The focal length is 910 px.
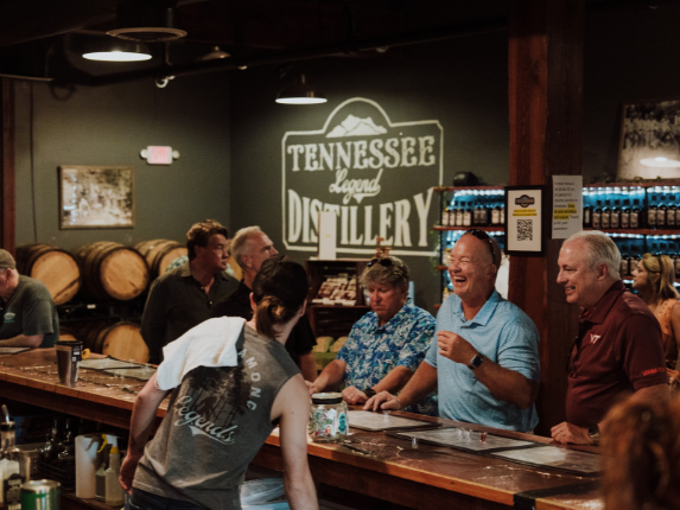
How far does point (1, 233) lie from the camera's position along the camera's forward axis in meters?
8.64

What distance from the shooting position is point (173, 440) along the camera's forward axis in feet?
8.08

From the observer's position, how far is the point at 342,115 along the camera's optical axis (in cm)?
1068

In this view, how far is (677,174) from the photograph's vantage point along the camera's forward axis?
7.44m

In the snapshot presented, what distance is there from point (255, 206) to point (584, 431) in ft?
29.4

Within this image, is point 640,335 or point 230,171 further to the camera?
point 230,171

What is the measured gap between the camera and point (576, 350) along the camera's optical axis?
340cm

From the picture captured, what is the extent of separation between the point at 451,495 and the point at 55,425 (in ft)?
8.34

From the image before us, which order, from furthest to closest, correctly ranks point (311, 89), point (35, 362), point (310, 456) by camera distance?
1. point (311, 89)
2. point (35, 362)
3. point (310, 456)

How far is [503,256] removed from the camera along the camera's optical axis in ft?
28.3

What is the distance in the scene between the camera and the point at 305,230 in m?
11.1

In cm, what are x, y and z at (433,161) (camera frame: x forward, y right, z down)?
(961, 99, -98)

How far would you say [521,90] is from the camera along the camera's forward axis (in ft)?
15.4

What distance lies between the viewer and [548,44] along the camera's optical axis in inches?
181

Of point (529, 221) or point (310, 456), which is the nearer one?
point (310, 456)

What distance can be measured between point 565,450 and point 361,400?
103 centimetres

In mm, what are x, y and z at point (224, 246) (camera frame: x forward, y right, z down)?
(5406, -684, -53)

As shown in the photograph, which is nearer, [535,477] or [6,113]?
[535,477]

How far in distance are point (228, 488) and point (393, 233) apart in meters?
7.68

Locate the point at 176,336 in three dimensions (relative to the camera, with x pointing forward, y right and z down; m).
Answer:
(5.46, -0.98, 0.49)

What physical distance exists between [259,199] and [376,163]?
81.9 inches

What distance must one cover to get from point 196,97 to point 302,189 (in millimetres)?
1907

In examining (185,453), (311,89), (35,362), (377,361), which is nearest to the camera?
(185,453)
